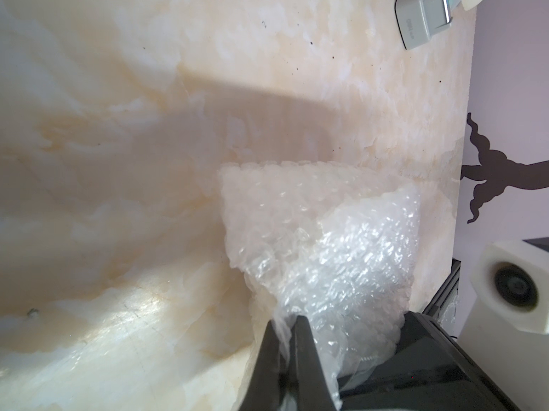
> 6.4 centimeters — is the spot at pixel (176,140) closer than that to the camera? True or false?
False.
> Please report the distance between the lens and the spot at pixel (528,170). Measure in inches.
It's roughly 19.0 inches from the lens.
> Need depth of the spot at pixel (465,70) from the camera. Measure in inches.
Its depth is about 18.0 inches.
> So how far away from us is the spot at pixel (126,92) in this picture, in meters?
The camera is 0.098 meters from the spot at pixel (126,92).
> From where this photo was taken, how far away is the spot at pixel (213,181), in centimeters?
Roughly 12.8 centimeters from the viewpoint.
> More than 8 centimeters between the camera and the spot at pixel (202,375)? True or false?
True.
